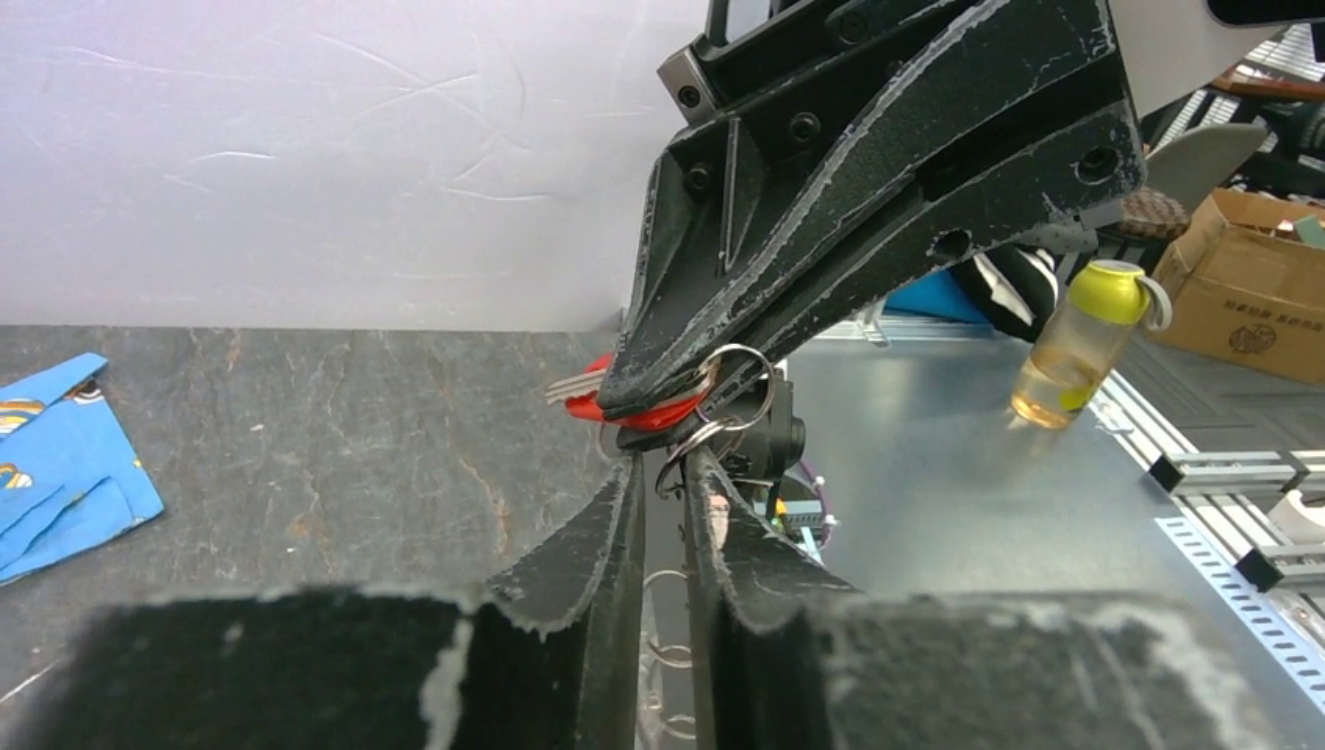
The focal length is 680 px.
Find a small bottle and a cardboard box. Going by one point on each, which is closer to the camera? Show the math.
Small bottle: pixel (1097, 316), depth ≈ 62.5 cm
Cardboard box: pixel (1239, 277), depth ≈ 224.8 cm
Compare the depths: 62.5 < 224.8
Answer: small bottle
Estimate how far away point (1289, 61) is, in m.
2.665
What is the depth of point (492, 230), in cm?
69.6
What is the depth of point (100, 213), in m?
0.624
